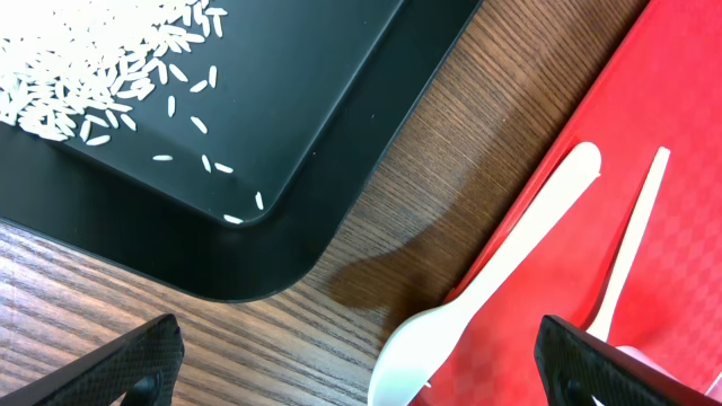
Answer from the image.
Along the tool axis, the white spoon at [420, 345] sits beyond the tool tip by 38 mm.
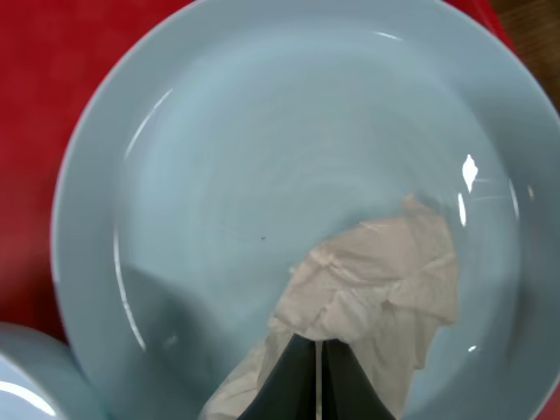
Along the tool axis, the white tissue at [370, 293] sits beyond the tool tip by 41 mm.
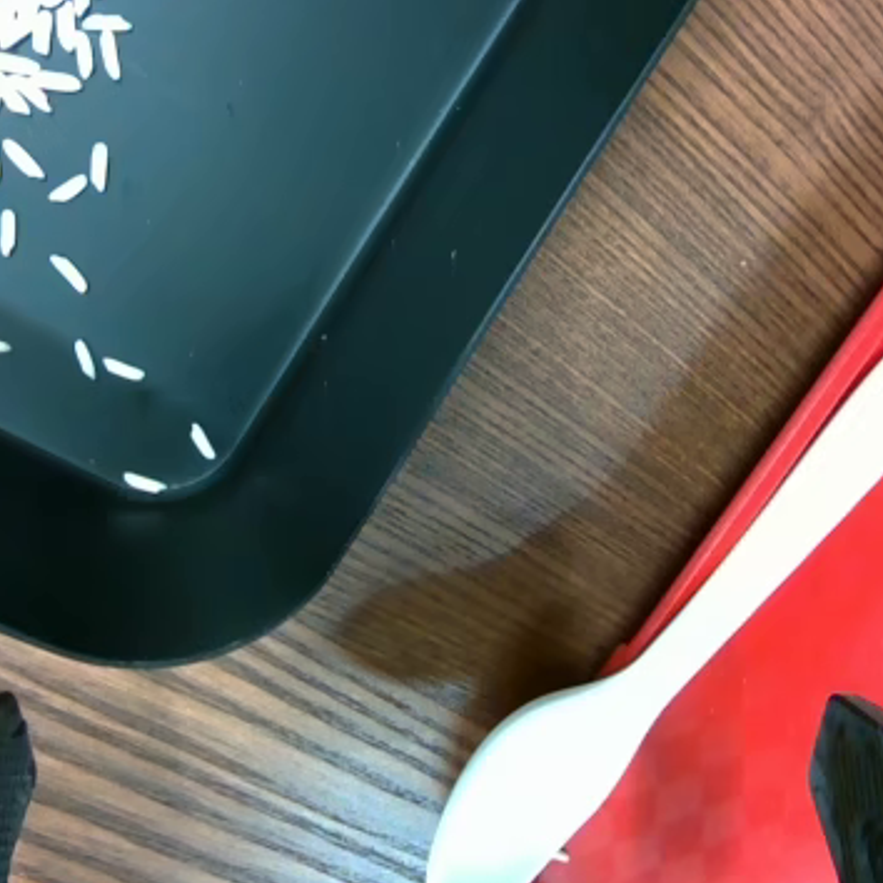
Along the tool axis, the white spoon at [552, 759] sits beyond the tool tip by 37 mm.
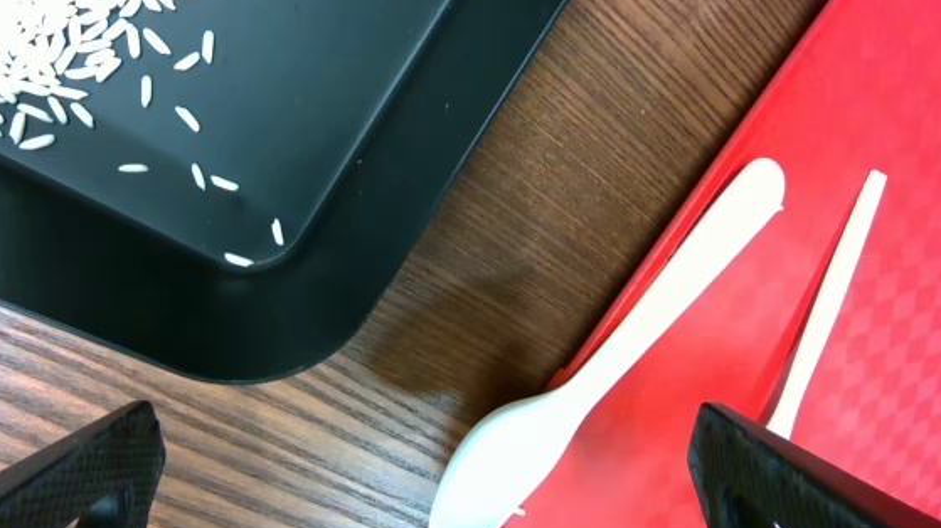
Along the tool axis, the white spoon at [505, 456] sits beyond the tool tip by 36 mm.
